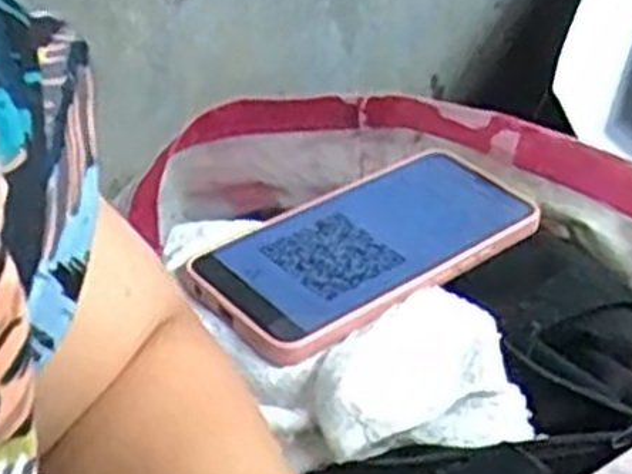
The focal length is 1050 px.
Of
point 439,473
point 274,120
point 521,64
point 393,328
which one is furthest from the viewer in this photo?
point 521,64

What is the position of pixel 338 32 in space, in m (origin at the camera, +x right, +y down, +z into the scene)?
(0.017, -0.160, 0.813)

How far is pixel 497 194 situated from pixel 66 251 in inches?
12.61

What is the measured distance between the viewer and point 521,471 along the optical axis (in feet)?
1.242

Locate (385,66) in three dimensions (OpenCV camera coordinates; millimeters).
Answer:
(57, -141, 858)

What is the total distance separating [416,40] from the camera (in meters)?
0.888

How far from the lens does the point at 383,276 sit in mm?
471

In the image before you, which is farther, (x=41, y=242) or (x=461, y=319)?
(x=461, y=319)

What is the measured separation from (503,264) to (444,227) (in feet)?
0.120

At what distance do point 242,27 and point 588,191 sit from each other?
283 millimetres

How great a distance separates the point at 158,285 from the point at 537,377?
17.0 cm

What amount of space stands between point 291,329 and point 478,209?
0.134 metres

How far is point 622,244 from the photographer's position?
0.537m

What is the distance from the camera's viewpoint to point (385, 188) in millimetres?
533

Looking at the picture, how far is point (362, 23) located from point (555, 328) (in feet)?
1.482

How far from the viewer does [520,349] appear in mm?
433

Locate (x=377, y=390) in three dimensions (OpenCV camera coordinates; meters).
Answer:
(0.024, 0.059, 0.400)

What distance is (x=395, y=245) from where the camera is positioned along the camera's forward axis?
48.7 centimetres

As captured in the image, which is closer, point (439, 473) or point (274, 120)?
point (439, 473)

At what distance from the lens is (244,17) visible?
721 mm

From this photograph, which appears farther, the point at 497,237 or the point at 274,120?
the point at 274,120

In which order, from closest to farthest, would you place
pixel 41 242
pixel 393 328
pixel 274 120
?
pixel 41 242 → pixel 393 328 → pixel 274 120

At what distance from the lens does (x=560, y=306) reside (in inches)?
17.44
